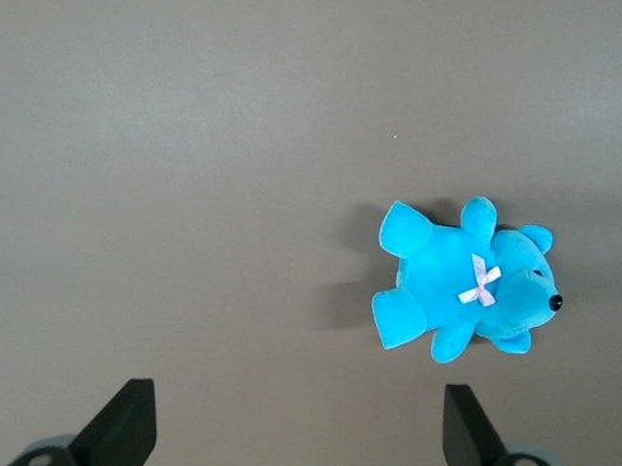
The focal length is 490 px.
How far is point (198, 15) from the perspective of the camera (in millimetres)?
514

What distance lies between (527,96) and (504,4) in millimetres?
96

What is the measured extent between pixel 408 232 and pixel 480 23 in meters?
0.227

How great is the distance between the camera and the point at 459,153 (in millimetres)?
516

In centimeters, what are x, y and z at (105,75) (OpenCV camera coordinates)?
(-22.0, -17.0, 53.3)

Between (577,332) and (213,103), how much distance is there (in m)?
0.475

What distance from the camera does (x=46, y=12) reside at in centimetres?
52.6

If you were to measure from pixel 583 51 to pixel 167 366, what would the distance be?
576mm

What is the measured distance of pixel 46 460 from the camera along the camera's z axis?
10.1 cm

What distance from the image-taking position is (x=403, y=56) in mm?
505

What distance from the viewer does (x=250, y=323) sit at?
1.879 ft

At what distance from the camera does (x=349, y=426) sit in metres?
0.585

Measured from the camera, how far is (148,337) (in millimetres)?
585

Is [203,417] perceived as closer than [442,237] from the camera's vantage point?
No

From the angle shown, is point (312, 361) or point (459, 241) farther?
point (312, 361)

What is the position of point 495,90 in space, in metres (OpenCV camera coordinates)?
(0.193, -0.149, 0.502)

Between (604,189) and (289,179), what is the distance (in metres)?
0.339

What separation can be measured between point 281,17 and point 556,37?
283 mm

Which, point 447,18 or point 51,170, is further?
point 51,170

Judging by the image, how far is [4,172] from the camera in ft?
1.843

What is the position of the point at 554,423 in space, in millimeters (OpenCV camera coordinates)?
(283, 222, 560)
